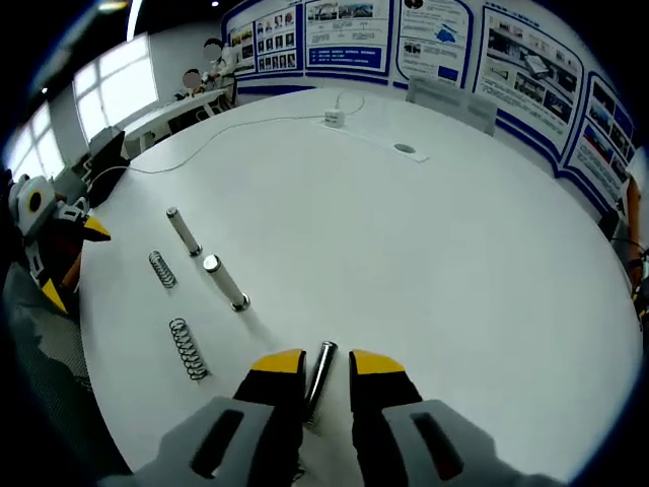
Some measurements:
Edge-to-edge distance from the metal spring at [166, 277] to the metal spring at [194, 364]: 3.8 cm
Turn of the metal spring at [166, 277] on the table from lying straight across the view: 36 degrees
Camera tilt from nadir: 41 degrees
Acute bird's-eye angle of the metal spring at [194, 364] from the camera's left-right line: 49 degrees
